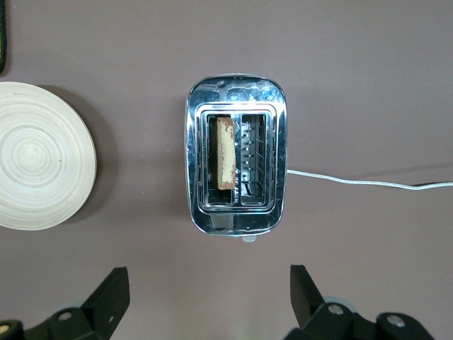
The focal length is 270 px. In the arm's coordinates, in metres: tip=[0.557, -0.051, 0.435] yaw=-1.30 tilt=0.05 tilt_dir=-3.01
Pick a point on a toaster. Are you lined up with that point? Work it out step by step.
Toaster: at (238, 166)
Going straight down, the gripper lands at: (219, 187)
Offset right in the picture ≈ 0.027 m
Offset up in the picture ≈ 0.024 m
Picture right, in the arm's axes = (cos(yaw), sin(yaw)) = (cos(-1.30), sin(-1.30)) = (0.267, -0.964)
Picture up, in the arm's axes = (-sin(yaw), cos(yaw)) = (0.964, 0.267)
Move = offset right · picture right + offset up · picture up = 0.027 · (0.267, -0.964) + 0.024 · (0.964, 0.267) = (0.030, -0.020) m
Target = tip + move = (0.557, -0.051) + (0.030, -0.020) = (0.587, -0.071) m
Distance to move = √(0.030² + (-0.020)²) = 0.036 m
Lined up (within 0.02 m)? 0.036 ≥ 0.02, so no
